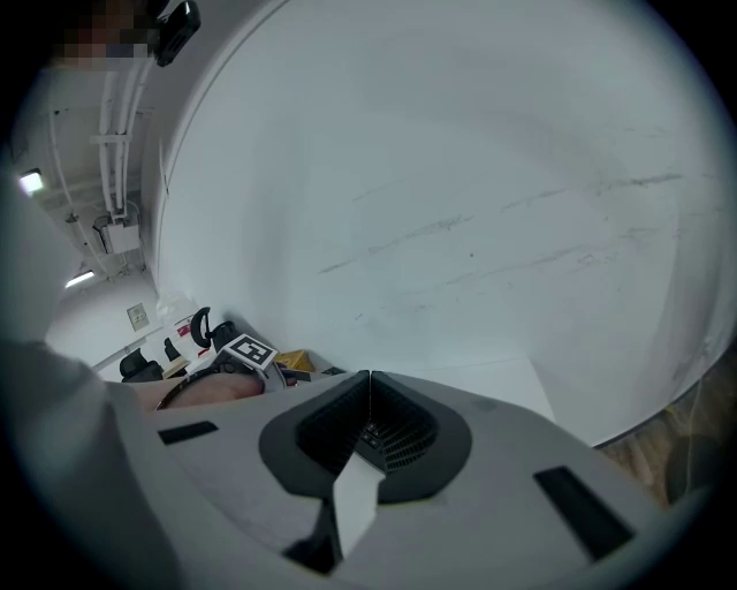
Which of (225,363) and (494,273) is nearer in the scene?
(225,363)

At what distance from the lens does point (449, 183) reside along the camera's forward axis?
240 millimetres

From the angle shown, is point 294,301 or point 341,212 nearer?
point 341,212

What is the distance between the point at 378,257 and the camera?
332 millimetres

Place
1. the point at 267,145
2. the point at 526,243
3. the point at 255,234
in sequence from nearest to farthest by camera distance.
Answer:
the point at 526,243
the point at 267,145
the point at 255,234

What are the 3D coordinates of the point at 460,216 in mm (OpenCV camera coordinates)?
(147, -122, 253)

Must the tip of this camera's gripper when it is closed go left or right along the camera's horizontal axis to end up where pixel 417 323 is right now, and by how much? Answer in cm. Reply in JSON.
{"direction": "right", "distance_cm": 10.6}

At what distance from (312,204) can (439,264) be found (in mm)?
286

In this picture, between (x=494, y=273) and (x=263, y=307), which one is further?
(x=263, y=307)

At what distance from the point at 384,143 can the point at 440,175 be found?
11.5 cm

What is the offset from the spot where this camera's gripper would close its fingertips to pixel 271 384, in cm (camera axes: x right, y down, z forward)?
(-12.8, 7.5, 9.5)

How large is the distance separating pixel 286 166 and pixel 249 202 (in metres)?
0.172

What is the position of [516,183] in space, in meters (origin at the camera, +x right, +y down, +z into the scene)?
(0.229, -0.168, 0.198)

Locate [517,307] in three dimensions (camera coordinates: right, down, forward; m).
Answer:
(0.272, 0.030, 0.263)

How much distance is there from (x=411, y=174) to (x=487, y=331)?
32.3 cm

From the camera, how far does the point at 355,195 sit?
303 mm

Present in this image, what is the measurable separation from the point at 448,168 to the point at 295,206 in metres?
0.323

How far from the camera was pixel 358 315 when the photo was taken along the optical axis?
0.400 m

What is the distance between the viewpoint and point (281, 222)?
1.272 ft

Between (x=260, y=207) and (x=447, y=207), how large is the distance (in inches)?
17.78

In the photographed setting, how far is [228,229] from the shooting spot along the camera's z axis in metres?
0.482

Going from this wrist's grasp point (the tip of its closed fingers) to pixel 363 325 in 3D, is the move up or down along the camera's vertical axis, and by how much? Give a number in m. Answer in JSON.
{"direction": "down", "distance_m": 0.029}

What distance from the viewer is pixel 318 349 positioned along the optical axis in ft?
1.652

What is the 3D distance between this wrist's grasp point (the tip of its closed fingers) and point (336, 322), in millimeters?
337

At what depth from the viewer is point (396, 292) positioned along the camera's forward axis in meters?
0.344

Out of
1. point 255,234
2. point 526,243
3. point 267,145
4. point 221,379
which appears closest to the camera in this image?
point 221,379

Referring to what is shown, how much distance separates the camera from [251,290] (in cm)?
53.4
